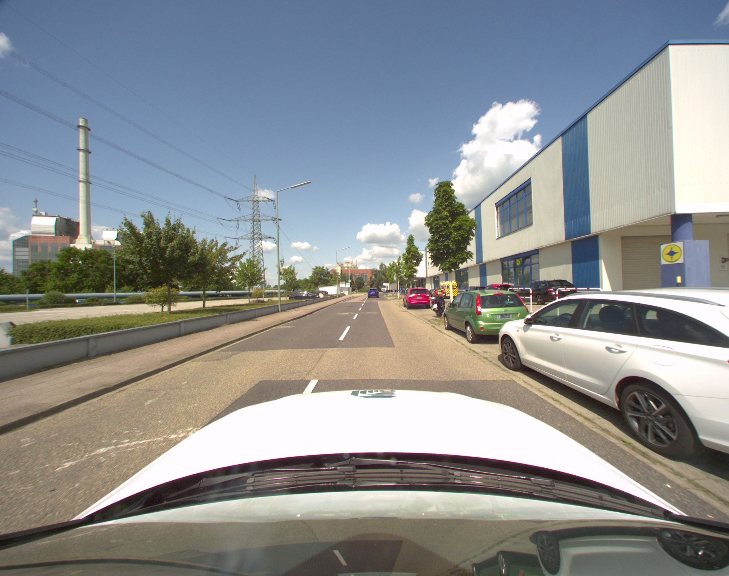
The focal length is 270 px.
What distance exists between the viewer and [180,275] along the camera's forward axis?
10900 mm

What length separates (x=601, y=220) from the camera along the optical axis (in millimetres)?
13882

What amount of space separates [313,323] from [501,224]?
960 inches

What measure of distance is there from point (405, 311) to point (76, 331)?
1690 cm

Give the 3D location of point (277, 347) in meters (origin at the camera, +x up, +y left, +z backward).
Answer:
(-1.67, 2.56, -7.58)

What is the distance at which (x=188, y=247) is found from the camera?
11.4 metres

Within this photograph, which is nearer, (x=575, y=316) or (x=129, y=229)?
(x=575, y=316)

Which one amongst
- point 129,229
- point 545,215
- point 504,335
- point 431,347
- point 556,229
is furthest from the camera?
point 545,215

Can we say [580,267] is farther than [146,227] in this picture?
Yes

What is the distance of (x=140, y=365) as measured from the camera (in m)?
5.86

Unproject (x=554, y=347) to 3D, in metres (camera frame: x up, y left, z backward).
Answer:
(-0.85, -2.64, -3.89)

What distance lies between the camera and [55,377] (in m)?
5.07

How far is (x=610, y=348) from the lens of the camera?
9.71 feet

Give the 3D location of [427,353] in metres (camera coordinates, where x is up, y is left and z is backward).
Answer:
(-1.59, -1.39, -6.60)

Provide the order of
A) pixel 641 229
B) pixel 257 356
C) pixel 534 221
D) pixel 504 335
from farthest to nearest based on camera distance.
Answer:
pixel 534 221
pixel 641 229
pixel 257 356
pixel 504 335

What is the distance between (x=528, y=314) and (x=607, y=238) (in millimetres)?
14045

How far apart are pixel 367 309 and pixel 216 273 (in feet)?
35.7

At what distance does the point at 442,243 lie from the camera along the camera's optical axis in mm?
12013

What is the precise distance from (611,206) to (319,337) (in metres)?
15.2

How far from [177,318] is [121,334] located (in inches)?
118

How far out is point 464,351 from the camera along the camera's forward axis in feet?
22.4

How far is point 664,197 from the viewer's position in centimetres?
1081

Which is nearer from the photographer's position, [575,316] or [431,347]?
[575,316]
